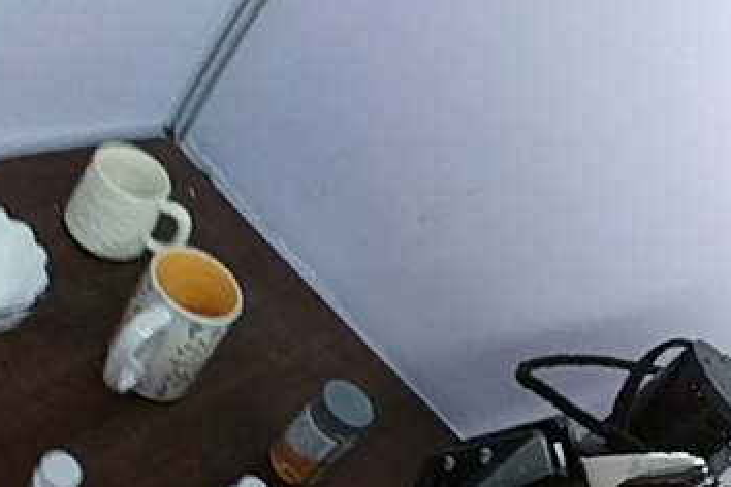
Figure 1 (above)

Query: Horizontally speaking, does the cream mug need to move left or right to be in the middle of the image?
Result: Right
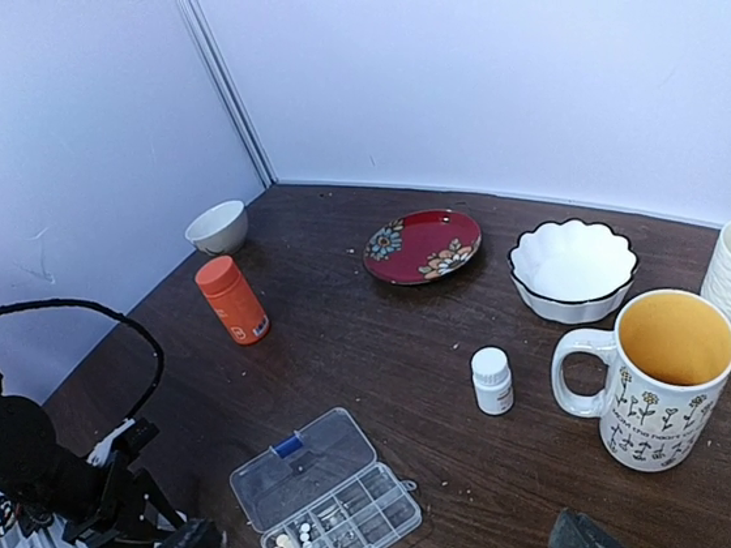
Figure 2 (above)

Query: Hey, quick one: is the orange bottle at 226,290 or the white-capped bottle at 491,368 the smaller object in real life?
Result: The white-capped bottle
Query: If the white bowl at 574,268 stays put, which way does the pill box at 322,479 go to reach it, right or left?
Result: Right
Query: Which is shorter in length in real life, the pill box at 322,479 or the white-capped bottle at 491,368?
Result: The white-capped bottle
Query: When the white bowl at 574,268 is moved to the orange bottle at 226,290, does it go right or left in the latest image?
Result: Left
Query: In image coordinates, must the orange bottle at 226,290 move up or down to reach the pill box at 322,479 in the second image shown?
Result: Down
